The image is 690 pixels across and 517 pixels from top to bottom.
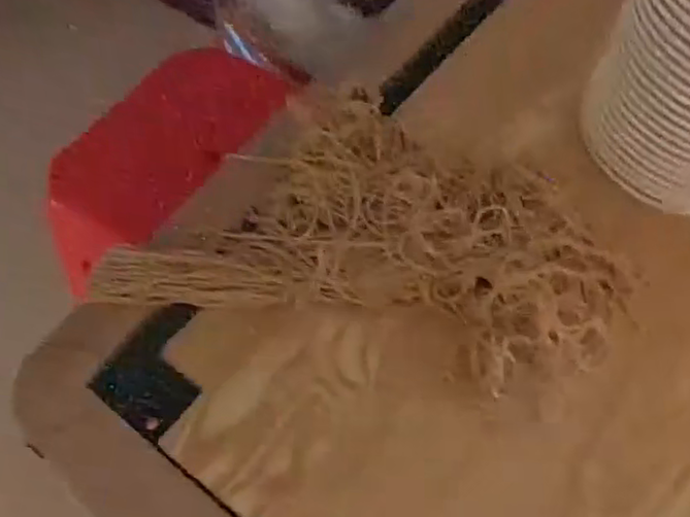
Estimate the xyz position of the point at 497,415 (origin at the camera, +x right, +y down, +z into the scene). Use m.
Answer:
(0.093, 0.096, 0.426)

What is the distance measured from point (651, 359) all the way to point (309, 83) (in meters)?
0.313

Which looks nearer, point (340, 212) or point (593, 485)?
point (593, 485)

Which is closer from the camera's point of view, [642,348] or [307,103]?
[642,348]

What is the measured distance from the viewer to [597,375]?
0.432 metres

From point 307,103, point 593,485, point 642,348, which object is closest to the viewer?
point 593,485

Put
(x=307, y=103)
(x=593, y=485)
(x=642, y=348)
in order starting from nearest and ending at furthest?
(x=593, y=485)
(x=642, y=348)
(x=307, y=103)

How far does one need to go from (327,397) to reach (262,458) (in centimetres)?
5.5

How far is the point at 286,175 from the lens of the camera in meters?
0.486

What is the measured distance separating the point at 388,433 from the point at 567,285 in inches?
5.78

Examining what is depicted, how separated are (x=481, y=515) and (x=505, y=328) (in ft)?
0.368

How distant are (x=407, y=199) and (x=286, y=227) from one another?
85 millimetres

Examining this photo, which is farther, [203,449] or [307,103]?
[307,103]

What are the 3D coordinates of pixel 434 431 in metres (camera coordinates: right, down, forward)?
(0.055, 0.106, 0.431)

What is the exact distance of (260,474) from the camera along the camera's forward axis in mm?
421

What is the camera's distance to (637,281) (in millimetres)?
475

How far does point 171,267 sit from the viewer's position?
0.464 meters

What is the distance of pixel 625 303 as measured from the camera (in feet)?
1.527

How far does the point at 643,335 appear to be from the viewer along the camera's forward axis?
1.500 feet

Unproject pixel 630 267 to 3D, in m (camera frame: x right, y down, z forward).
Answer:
(0.194, 0.006, 0.479)

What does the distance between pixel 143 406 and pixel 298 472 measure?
104mm

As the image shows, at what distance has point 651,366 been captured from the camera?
1.465 ft

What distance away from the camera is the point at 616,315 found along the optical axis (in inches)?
18.08
